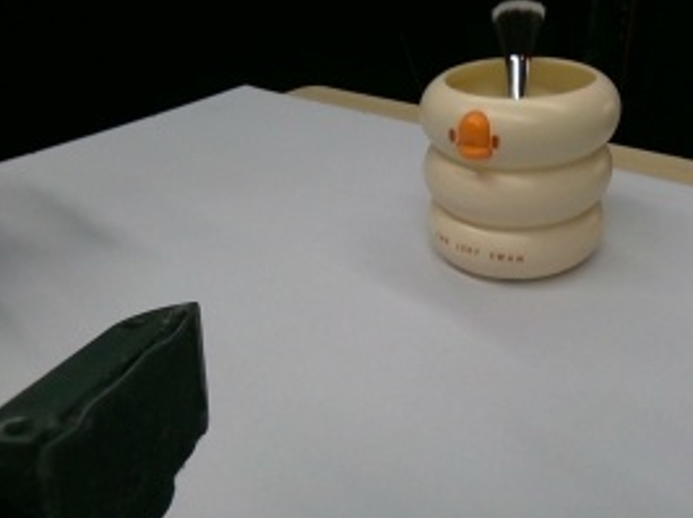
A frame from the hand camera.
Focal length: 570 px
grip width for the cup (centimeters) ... 9.7
